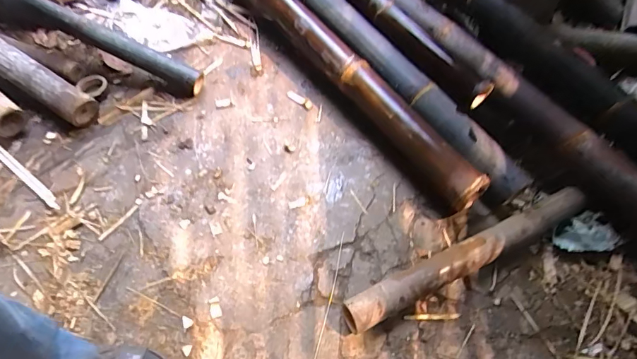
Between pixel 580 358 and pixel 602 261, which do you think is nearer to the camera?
pixel 580 358

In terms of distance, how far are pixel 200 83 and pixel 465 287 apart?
89.5 cm

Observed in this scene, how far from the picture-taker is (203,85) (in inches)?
48.06

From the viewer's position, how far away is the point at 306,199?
1037 mm

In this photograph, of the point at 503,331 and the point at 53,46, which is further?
the point at 53,46

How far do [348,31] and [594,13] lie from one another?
0.795m

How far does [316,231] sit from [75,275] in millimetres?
541

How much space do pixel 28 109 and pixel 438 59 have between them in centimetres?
111.9

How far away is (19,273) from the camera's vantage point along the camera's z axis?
36.15 inches

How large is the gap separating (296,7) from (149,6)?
543 millimetres

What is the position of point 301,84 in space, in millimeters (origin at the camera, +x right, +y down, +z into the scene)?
(-52, -288, 1266)

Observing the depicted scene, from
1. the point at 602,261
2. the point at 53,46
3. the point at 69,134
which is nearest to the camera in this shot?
the point at 602,261

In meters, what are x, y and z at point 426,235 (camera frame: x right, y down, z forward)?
(0.255, 0.133, 0.989)

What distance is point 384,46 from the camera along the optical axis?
3.830 ft

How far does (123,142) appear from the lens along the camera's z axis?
44.24 inches

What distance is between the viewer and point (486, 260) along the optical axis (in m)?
0.921

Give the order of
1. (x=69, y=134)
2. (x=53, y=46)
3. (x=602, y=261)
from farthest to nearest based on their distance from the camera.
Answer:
(x=53, y=46), (x=69, y=134), (x=602, y=261)

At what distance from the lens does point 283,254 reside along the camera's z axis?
0.958 metres

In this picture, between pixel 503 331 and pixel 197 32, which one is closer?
pixel 503 331

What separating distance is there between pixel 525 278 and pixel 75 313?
0.996 metres

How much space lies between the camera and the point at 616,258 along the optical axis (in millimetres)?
982

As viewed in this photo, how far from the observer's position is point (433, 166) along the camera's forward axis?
0.972 metres

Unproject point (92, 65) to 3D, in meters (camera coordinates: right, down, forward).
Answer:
(-0.710, -0.359, 1.314)
